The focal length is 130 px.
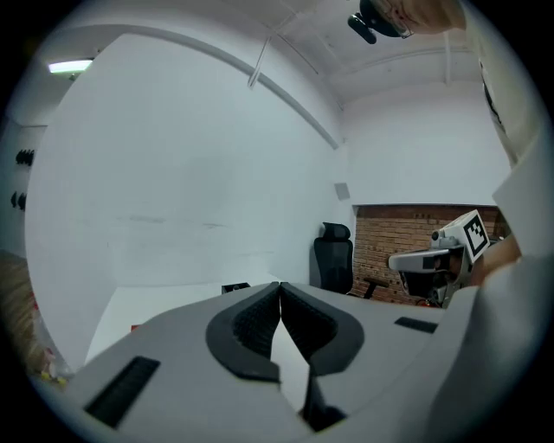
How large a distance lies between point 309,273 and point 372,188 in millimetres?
1143

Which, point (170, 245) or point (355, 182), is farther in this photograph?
point (355, 182)

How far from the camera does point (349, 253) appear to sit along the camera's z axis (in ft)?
3.92

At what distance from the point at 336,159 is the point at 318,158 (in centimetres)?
42.1

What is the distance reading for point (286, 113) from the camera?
860mm

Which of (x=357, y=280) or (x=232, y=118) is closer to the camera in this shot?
(x=232, y=118)

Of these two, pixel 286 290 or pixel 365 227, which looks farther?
pixel 365 227

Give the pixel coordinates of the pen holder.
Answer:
[235, 286]

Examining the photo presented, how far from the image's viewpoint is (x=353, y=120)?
54.79 inches

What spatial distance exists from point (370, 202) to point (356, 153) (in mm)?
645

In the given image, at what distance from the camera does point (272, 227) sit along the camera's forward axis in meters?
0.80

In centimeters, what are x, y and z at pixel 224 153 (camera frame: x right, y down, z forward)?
(-25.9, -33.3, 58.0)

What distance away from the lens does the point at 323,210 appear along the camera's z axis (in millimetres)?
1228

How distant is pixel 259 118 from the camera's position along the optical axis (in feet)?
2.29

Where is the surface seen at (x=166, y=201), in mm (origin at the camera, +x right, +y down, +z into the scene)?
(-440, -78, 428)

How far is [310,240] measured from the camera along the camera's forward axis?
1090 mm

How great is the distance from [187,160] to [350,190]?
155.5 centimetres

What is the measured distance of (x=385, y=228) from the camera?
123.1cm
